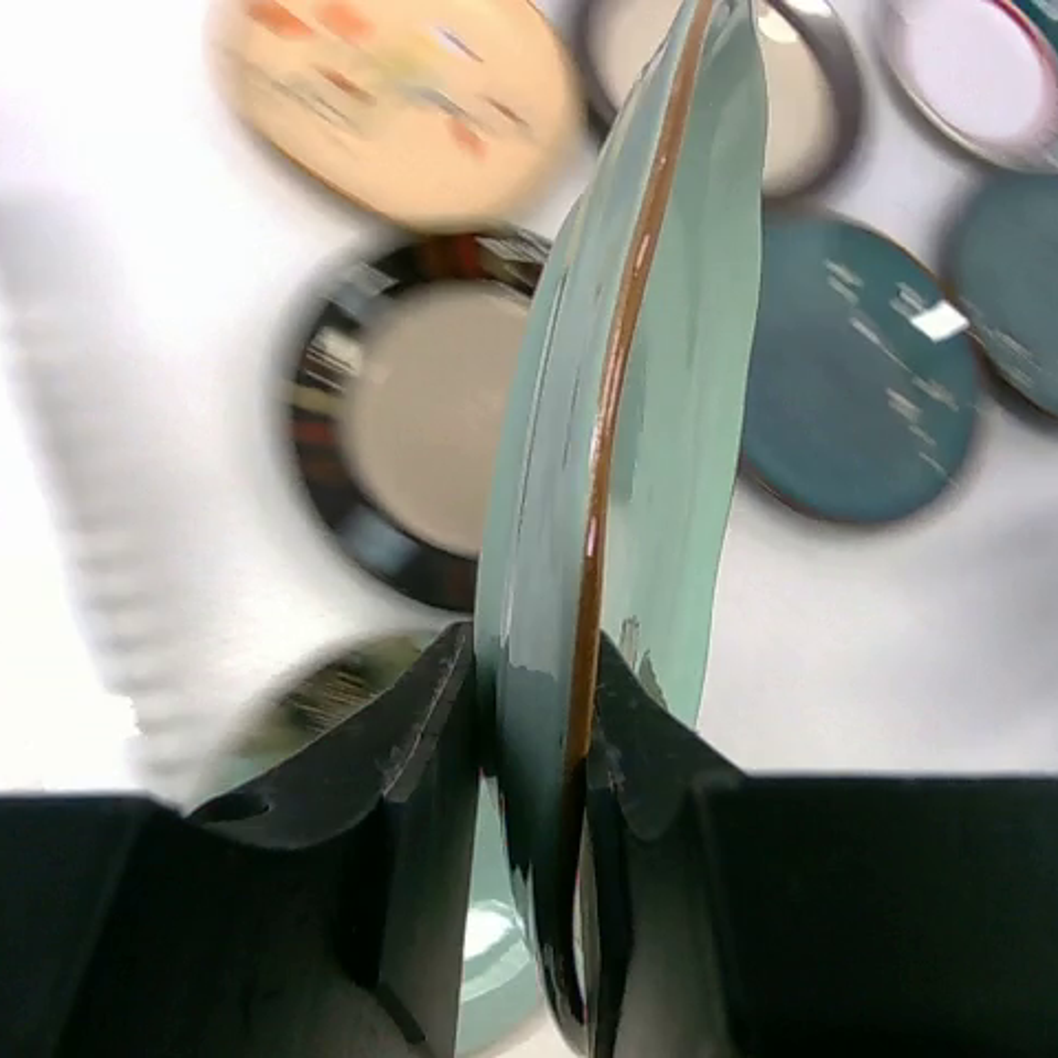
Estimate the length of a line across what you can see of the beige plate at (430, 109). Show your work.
Actual size ≈ 20.0 cm
Edges: (241, 115), (578, 115)
Apparent size = 578 - 241 = 337 px
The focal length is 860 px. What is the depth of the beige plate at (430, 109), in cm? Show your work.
Distance = focal length * actual size / apparent size = 860 * 20.0 / 337 = 51.0 cm
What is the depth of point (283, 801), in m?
0.074
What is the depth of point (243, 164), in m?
0.483
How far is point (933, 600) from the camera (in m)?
0.550
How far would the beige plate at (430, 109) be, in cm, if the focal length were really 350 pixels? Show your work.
Distance = focal length * actual size / apparent size = 350 * 20.0 / 337 = 20.8 cm
